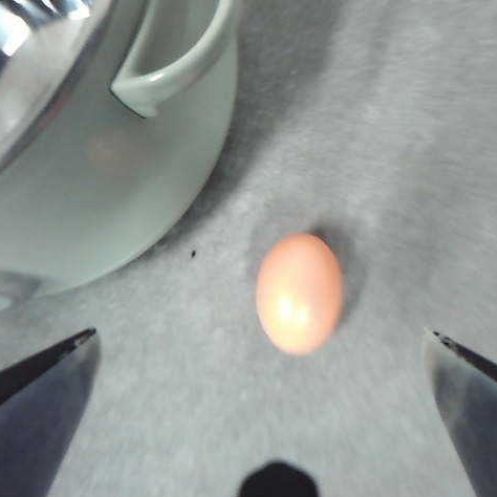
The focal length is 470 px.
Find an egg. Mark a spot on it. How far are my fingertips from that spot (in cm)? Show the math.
Where the fingertips would meet: pixel (272, 341), depth ≈ 13.4 cm
Egg: pixel (298, 292), depth ≈ 22.3 cm
Forward = object depth − fingertip depth = 22.3 − 13.4 = 8.9 cm
Right of the fingertips ≈ 1.2 cm
Down from the fingertips ≈ -0.6 cm
Total distance = √(forward² + right² + down²) = √(8.9² + 1.2² + (-0.6)²) = 9.0 cm
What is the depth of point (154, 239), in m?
0.252
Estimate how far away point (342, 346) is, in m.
0.249
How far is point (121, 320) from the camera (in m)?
0.280
